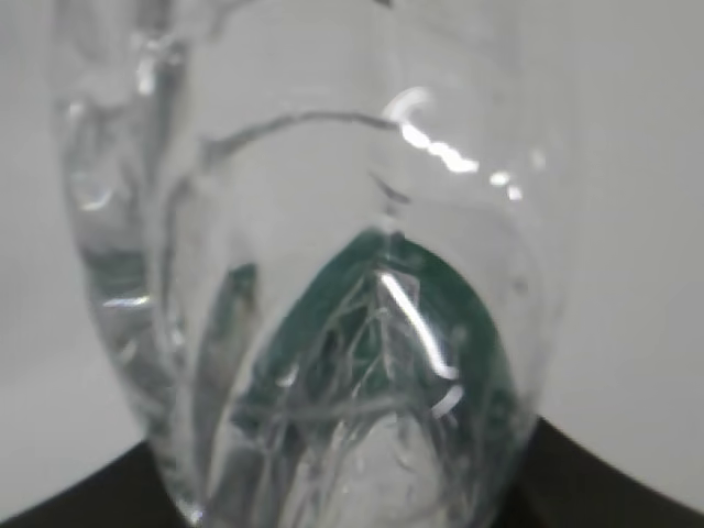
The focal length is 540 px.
how far the surface at column 87, row 347 from the surface at column 11, row 204
In centimetres, please. Answer: 8.8
Along the viewing direction, how far away is the surface at column 23, row 305? In centimetres, please. Answer: 24.7
What's the length of the vector from the surface at column 581, row 494 to the surface at column 10, row 388? In centimetres, please. Answer: 25.9
Straight-line distance, the surface at column 42, row 353 to the surface at column 21, row 349? In centimetres, please. Answer: 1.3
By what amount is the surface at column 11, row 204 deeper than the surface at column 581, row 494? In centimetres, please. Answer: 17.1
Determine whether the surface at column 87, row 347 is positioned at a distance of less than 40cm from the camera. Answer: yes
Judge whether the surface at column 21, row 349 lies more than 50cm away from the camera. Answer: no
Give the depth of the surface at column 10, row 388 relative to the camera. In centimetres, please. Answer: 24.5
